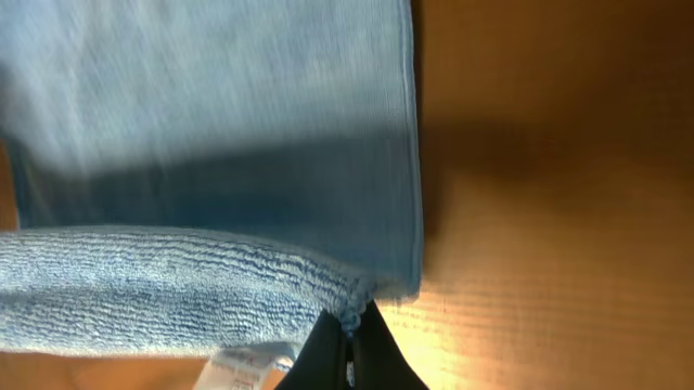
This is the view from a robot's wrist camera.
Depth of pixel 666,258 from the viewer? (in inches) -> About 4.3 in
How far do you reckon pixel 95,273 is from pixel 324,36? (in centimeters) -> About 14.3 cm
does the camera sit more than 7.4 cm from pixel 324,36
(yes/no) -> Yes
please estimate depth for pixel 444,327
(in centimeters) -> About 14.2 cm
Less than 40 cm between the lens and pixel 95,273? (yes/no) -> Yes
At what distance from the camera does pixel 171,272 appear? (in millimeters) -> About 140 mm
